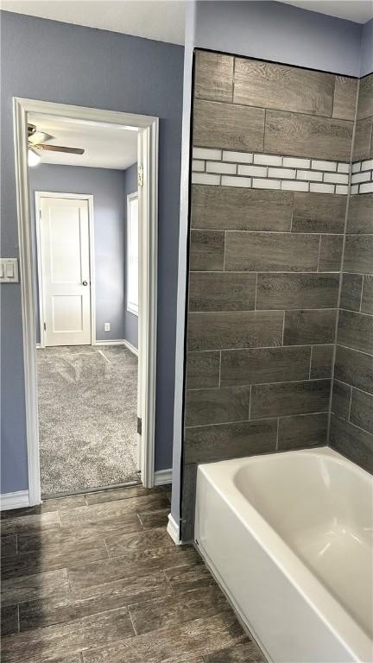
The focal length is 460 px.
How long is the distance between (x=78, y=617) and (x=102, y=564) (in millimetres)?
322

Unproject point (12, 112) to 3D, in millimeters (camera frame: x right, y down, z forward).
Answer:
(-850, -1069, 2244)

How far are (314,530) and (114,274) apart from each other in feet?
16.3

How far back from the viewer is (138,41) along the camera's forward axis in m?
2.43

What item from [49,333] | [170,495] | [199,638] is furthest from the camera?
[49,333]

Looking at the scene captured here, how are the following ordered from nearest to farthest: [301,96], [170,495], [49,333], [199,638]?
[199,638] < [301,96] < [170,495] < [49,333]

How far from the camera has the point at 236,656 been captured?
1.71 m

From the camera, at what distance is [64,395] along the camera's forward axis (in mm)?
4469

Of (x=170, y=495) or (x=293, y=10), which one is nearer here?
(x=293, y=10)

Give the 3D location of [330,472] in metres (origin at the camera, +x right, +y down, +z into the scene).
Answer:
(0.71, 0.70, 2.28)

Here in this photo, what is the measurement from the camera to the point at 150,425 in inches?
111

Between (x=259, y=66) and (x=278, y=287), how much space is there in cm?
99

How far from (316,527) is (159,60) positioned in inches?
100.0

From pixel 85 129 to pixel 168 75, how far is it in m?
1.73

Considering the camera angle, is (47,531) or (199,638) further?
(47,531)

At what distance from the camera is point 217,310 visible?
2.16 metres

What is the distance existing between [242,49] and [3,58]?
1.14m

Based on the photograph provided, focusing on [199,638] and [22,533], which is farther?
[22,533]

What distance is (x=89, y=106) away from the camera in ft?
7.84

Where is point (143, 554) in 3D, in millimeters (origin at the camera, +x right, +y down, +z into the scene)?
(-209, 1093, 2250)

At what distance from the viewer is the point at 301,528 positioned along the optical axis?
2.19 metres

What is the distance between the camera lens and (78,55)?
7.65 ft

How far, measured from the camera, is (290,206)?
2195 millimetres
